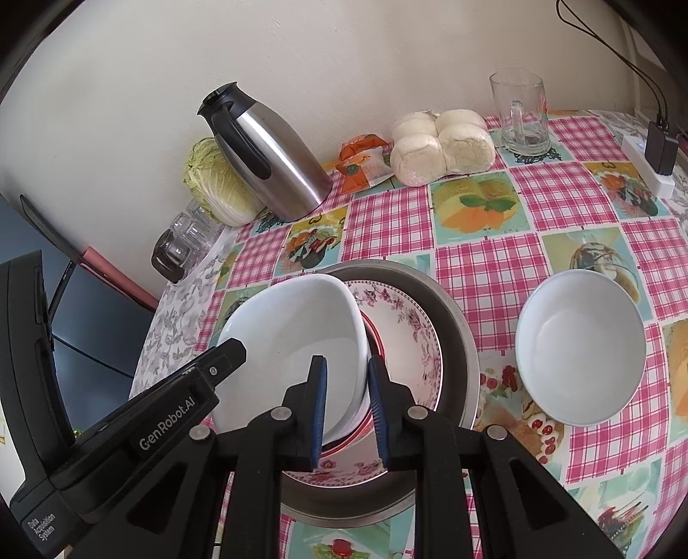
depth check: pixel column 233, row 174 beyond pixel column 417, row 323? (yes/no)
yes
What depth would a depth sensor at the camera report for pixel column 548, row 284?
about 6.0 inches
Locate the floral plate with one point. Write "unknown" for anything that's not in the picture.
column 409, row 344
